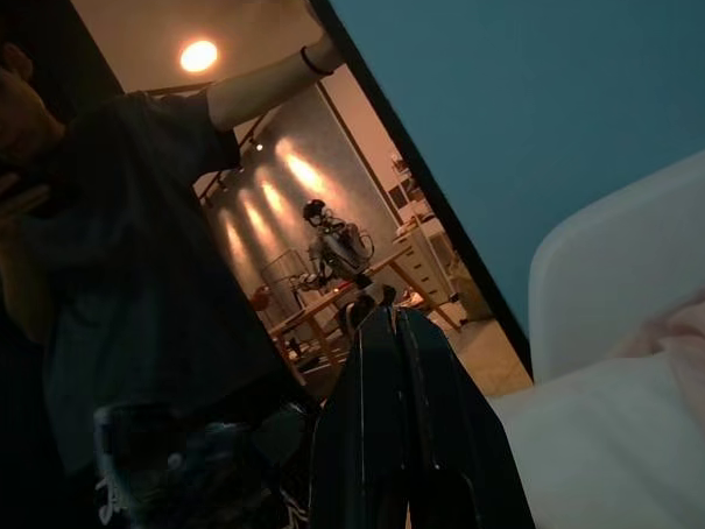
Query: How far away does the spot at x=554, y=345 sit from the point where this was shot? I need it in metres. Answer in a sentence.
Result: The z-distance from the camera to the spot at x=554, y=345 is 0.422 m.
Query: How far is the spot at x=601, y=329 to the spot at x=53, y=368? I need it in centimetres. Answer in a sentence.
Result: A straight line from the spot at x=601, y=329 to the spot at x=53, y=368 would be 88.7 cm long.
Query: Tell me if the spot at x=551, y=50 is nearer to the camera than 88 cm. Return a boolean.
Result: True
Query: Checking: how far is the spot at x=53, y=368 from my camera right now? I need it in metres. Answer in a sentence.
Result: Relative to the camera, the spot at x=53, y=368 sits at a depth of 0.851 m.
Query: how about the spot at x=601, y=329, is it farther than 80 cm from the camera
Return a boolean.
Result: False
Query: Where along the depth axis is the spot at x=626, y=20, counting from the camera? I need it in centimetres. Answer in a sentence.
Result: Along the camera's viewing axis, the spot at x=626, y=20 is 39.7 cm out.
